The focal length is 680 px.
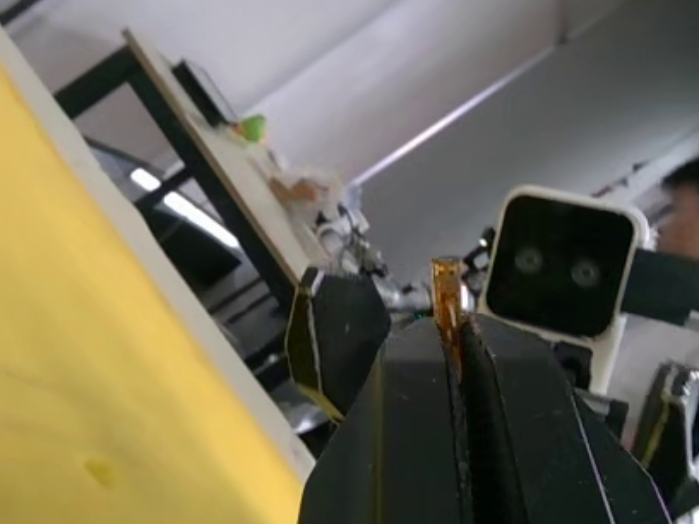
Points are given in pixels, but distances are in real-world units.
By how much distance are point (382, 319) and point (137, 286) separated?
40.6cm

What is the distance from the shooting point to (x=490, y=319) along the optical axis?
0.294ft

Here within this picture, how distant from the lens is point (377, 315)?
186 millimetres

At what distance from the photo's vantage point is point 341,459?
6.7 cm

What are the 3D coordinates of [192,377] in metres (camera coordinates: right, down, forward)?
(-0.121, 0.090, 0.529)

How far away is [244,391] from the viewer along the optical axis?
0.611 meters

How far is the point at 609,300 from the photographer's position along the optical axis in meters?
0.208

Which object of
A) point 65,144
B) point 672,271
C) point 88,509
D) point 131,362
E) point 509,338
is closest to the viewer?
point 509,338

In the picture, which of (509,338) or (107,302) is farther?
(107,302)

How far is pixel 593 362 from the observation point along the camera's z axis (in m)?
0.211

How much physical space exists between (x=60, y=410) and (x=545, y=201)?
0.840ft

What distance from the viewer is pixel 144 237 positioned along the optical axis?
2.165 feet

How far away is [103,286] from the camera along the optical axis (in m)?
0.496

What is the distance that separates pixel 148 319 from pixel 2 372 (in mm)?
213

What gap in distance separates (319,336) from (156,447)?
0.272 metres

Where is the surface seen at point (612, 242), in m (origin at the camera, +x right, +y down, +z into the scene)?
(0.083, -0.006, 0.210)

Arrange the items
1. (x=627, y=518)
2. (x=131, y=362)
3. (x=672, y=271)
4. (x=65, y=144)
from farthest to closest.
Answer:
1. (x=65, y=144)
2. (x=131, y=362)
3. (x=672, y=271)
4. (x=627, y=518)

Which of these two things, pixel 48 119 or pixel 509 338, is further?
pixel 48 119

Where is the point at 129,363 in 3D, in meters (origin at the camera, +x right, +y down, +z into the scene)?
(-0.143, 0.067, 0.445)

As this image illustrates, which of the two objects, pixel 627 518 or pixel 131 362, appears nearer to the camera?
pixel 627 518

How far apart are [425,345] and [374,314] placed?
0.104m

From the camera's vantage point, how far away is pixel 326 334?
0.168 metres

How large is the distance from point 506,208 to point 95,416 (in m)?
0.252
